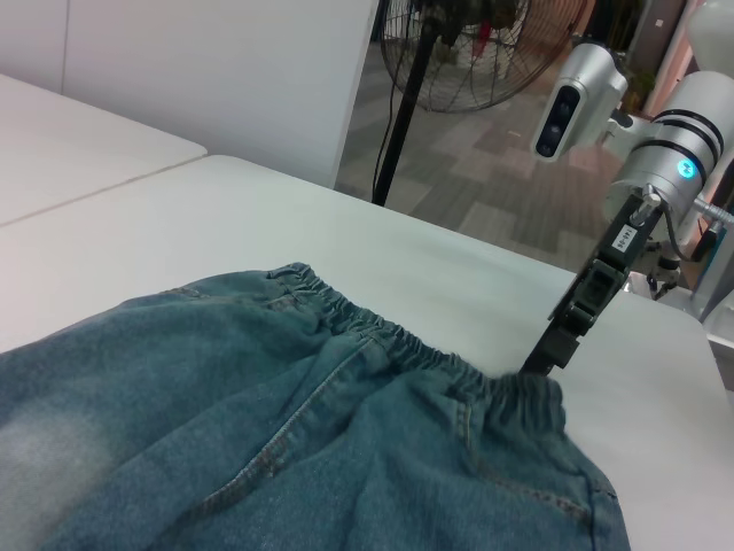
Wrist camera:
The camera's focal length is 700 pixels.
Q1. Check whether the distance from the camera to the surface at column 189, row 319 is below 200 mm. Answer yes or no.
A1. No

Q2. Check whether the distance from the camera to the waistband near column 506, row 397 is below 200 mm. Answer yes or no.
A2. No

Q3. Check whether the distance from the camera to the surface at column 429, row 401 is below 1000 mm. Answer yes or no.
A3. Yes

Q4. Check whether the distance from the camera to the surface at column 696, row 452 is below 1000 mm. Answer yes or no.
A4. Yes

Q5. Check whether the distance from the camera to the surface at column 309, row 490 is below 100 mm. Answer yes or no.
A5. No

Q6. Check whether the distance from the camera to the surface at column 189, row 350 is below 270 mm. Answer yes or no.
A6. No

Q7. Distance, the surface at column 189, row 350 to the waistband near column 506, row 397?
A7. Roughly 197 mm

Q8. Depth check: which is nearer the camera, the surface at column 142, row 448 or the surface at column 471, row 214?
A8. The surface at column 142, row 448

